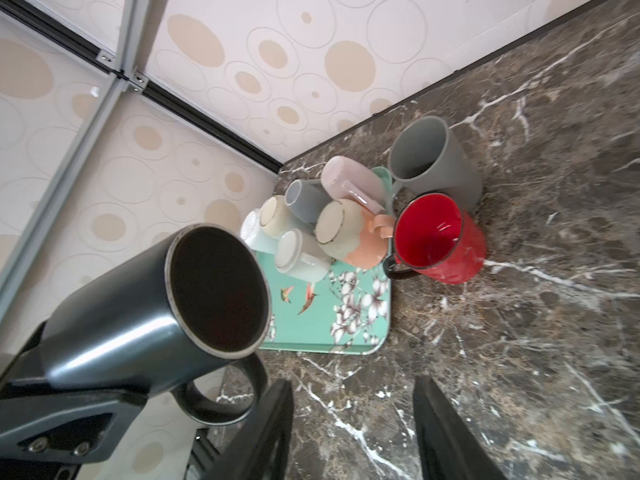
Estimate the real-world distance between the tray at 344,322 and the terracotta mug at 352,232. No need to be exact. Answer in a sentence. The distance separating the tray at 344,322 and the terracotta mug at 352,232 is roughly 156 millimeters.
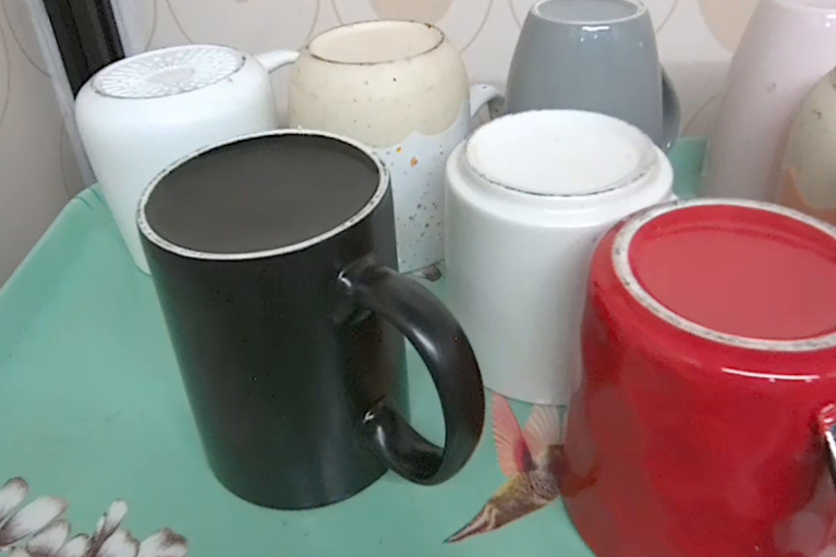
Estimate the real-world distance between the red mug at 743,325 and the black mug at 293,302. No need to be exact. Answer in a sentence. The distance separating the red mug at 743,325 and the black mug at 293,302 is roughly 120 millimeters.
